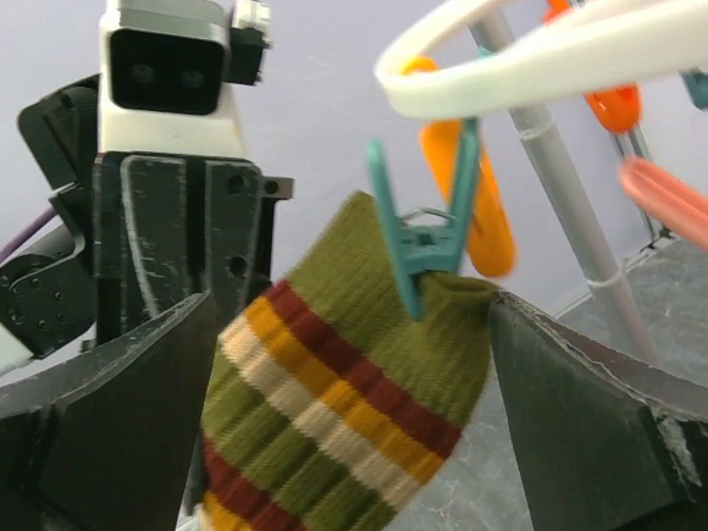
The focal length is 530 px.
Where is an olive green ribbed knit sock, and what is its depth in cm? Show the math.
Pixel: (331, 399)
Edge pixels: (232, 323), (437, 469)
Size in pixels = sqrt((437 - 232)**2 + (469 - 323)**2) = 252 px
Physical size ~ 7.6 cm
Depth = focal length * physical size / size in pixels = 530 * 7.6 / 252 = 16.0 cm
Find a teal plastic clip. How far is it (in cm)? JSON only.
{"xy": [416, 247], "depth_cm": 14.4}
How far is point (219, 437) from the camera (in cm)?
16.0
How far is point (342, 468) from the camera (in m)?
0.153
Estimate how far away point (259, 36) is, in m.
0.216
